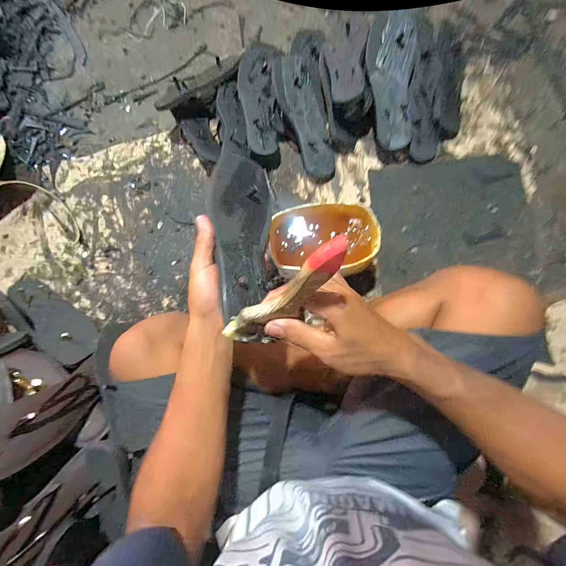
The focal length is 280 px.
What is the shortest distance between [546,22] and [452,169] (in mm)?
389

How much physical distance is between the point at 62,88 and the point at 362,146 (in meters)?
0.82

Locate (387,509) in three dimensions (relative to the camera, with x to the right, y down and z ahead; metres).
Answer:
(0.104, 0.224, 0.274)

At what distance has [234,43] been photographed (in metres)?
0.72

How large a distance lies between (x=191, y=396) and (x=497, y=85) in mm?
831

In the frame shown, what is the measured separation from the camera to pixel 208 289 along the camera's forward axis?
0.32 meters

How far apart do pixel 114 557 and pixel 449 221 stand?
0.69 metres

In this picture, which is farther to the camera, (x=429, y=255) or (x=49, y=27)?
(x=49, y=27)

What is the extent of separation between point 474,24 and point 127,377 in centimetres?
96.3

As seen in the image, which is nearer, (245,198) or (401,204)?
(245,198)

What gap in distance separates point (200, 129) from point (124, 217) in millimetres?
279

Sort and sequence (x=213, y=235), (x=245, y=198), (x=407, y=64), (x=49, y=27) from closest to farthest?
1. (x=213, y=235)
2. (x=245, y=198)
3. (x=407, y=64)
4. (x=49, y=27)

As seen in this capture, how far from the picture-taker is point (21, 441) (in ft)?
1.36

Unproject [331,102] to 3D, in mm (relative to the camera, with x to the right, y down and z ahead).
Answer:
(101, -376, 577)

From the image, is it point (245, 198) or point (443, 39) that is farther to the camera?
point (443, 39)

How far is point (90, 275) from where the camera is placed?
0.65m

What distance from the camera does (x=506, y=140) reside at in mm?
564

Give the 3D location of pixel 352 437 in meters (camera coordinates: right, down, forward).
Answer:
(0.103, 0.230, 0.412)

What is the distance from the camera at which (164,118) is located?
2.276 feet

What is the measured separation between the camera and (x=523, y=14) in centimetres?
60.6

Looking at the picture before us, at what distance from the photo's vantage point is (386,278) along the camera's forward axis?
57.8cm

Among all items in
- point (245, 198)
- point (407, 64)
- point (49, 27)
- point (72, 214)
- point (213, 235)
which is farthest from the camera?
point (49, 27)

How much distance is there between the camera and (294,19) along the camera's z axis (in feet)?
2.24
